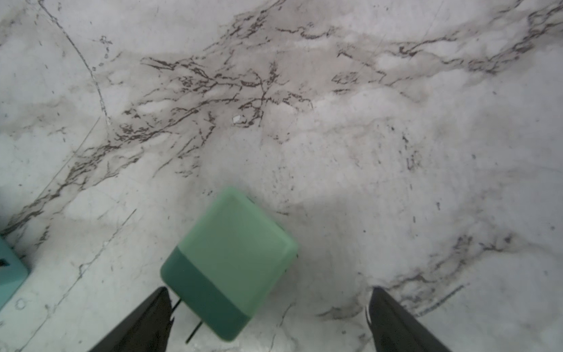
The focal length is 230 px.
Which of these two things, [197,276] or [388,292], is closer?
[197,276]

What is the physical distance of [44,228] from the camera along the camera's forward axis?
4.64 inches

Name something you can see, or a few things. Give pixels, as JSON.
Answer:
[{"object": "light green plug", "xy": [231, 262]}]

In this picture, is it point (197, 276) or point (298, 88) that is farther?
point (298, 88)

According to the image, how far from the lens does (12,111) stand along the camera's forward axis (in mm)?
125

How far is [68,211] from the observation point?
0.119 metres

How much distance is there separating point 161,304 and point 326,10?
0.157 m

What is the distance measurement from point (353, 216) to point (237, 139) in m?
0.071

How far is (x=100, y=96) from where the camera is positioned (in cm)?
12.5

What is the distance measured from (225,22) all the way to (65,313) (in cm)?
17.0

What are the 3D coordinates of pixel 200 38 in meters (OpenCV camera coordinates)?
(-0.047, -0.074, 0.128)

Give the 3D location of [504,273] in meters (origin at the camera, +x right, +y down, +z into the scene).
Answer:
(0.106, 0.043, 0.113)

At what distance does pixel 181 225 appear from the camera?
4.62 inches

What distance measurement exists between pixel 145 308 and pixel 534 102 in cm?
19.8

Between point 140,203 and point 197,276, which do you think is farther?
point 140,203

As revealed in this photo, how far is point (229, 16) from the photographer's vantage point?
129 mm

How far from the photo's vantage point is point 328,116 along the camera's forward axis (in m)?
0.122

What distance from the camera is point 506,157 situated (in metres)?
0.119
